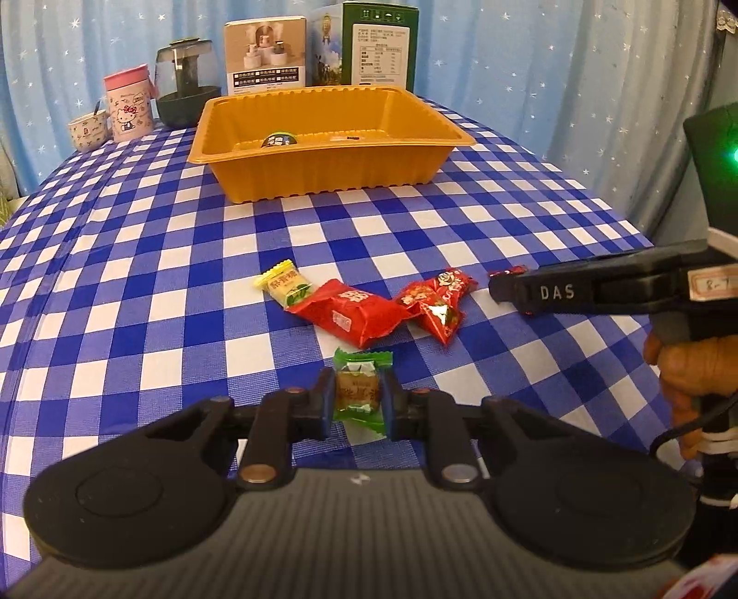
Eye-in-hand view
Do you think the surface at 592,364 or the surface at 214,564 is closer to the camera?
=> The surface at 214,564 is closest.
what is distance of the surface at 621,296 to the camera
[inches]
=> 4.1 inches from the camera.
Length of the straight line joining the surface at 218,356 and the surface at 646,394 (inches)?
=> approx 11.4 inches
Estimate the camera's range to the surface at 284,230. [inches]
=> Depth: 11.1 inches.
